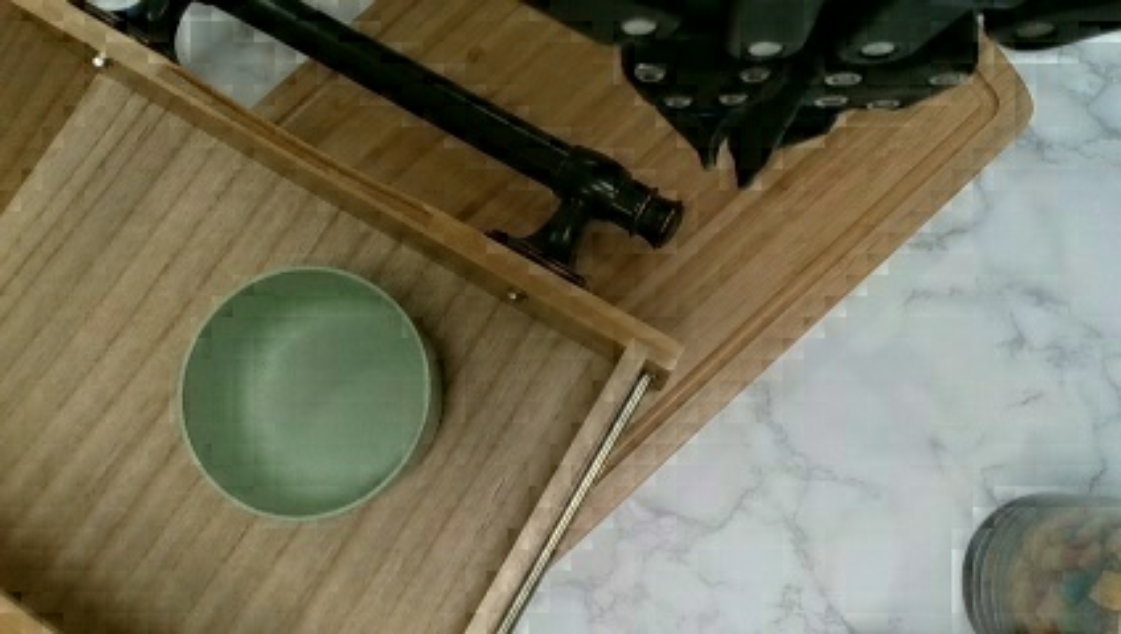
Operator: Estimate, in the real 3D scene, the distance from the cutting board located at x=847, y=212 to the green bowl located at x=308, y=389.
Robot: 29.4 centimetres
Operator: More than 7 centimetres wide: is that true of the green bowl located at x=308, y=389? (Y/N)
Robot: Y
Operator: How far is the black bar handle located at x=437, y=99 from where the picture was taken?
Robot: 37.0 centimetres
